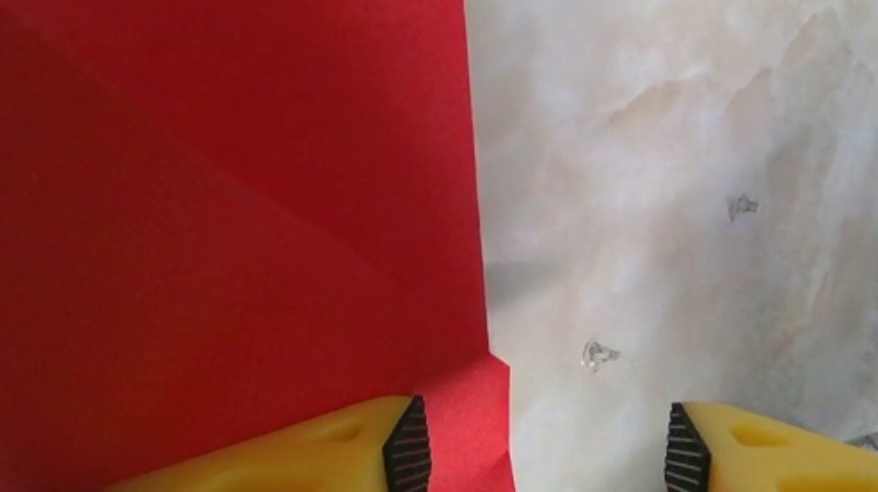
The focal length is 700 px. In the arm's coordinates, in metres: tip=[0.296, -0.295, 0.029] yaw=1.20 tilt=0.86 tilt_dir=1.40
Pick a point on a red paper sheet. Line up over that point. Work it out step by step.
Red paper sheet: at (235, 244)
Spot straight below the gripper: (477, 393)
Offset right in the image ~ -0.032 m
Offset up in the image ~ 0.034 m
Image right, in the arm's axes = (cos(yaw), sin(yaw)) = (cos(1.20), sin(1.20)) = (0.362, 0.932)
Image up, in the arm's axes = (-sin(yaw), cos(yaw)) = (-0.932, 0.362)
Move = offset right * image right + offset up * image up = -0.032 * (0.362, 0.932) + 0.034 * (-0.932, 0.362) = (-0.043, -0.018) m
Target = tip + move = (0.296, -0.295) + (-0.043, -0.018) = (0.253, -0.313) m
Distance to move = sqrt((-0.043)**2 + (-0.018)**2) = 0.047 m
Lined up already (within 0.02 m)? 0.047 >= 0.02, so no
